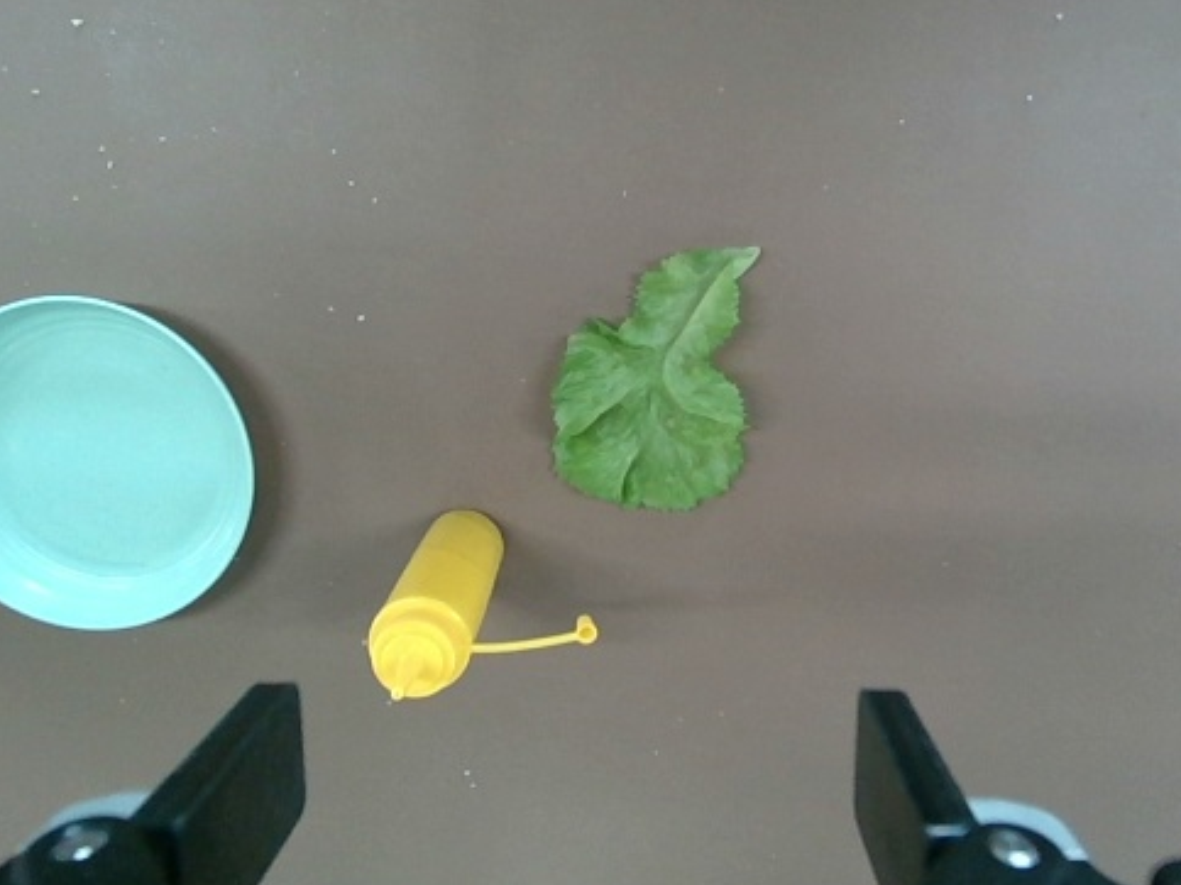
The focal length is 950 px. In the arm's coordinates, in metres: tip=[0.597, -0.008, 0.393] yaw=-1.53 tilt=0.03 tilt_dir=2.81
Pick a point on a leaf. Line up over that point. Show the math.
Leaf: pixel (649, 419)
Going straight down, the gripper lands at: (633, 378)
Offset right in the picture ≈ 0.009 m
Offset up in the picture ≈ -0.025 m
Picture right, in the arm's axes = (cos(yaw), sin(yaw)) = (cos(-1.53), sin(-1.53)) = (0.041, -0.999)
Picture up, in the arm's axes = (-sin(yaw), cos(yaw)) = (0.999, 0.041)
Move = offset right × picture right + offset up × picture up = 0.009 × (0.041, -0.999) + (-0.025) × (0.999, 0.041) = (-0.025, -0.010) m
Target = tip + move = (0.597, -0.008) + (-0.025, -0.010) = (0.572, -0.018) m
Distance to move = √((-0.025)² + (-0.010)²) = 0.027 m
Lined up before moving (within 0.02 m)? 0.027 ≥ 0.02, so no
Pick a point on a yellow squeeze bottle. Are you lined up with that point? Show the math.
Yellow squeeze bottle: pixel (426, 627)
Going straight down, the gripper lands at: (633, 378)
Offset right in the picture ≈ -0.092 m
Offset up in the picture ≈ -0.093 m
Picture right, in the arm's axes = (cos(yaw), sin(yaw)) = (cos(-1.53), sin(-1.53)) = (0.041, -0.999)
Picture up, in the arm's axes = (-sin(yaw), cos(yaw)) = (0.999, 0.041)
Move = offset right × picture right + offset up × picture up = -0.092 × (0.041, -0.999) + (-0.093) × (0.999, 0.041) = (-0.097, 0.088) m
Target = tip + move = (0.597, -0.008) + (-0.097, 0.088) = (0.500, 0.080) m
Distance to move = √((-0.097)² + 0.088²) = 0.131 m
Lined up (within 0.02 m)? 0.131 ≥ 0.02, so no
